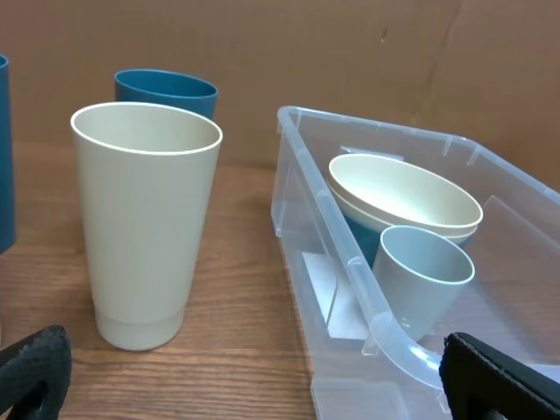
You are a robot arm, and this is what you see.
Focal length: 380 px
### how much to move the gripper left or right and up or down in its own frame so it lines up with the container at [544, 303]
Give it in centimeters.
27.9 cm to the right, 17.0 cm down.

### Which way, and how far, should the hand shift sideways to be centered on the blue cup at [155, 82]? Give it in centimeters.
9.5 cm to the left.

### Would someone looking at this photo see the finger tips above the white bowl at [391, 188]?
No.

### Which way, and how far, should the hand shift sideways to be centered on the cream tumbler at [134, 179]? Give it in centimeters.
6.6 cm to the left.

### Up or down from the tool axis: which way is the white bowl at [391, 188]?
Down.

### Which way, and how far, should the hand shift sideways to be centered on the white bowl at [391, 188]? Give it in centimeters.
16.5 cm to the right.

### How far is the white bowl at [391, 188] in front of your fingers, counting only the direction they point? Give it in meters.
0.367 m.

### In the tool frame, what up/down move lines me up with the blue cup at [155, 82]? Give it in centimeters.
2.6 cm up.

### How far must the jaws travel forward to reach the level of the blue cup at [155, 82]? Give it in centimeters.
29.4 cm.

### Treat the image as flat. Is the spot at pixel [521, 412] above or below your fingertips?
Below.

